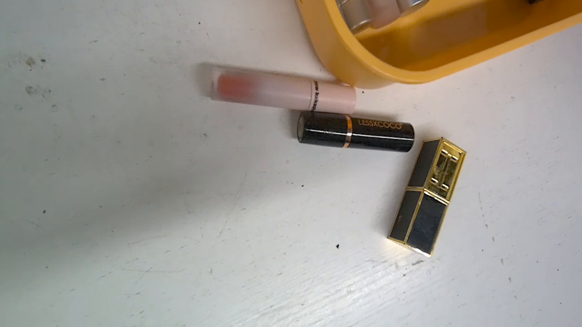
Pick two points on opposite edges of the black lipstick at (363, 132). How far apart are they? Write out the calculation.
Real size ≈ 8.1 cm
Edges: (297, 126), (414, 138)
Size in pixels = √((414 - 297)² + (138 - 126)²) = 118 px
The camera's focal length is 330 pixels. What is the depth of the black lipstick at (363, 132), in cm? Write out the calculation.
Depth = focal length × real size / size in pixels = 330 × 8.1 / 118 = 22.7 cm
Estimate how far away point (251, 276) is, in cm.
20.9
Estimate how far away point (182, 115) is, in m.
0.202
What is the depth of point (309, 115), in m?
0.209
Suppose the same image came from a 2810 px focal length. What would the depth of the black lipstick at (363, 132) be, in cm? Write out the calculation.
Depth = focal length × real size / size in pixels = 2810 × 8.1 / 118 = 192.9 cm
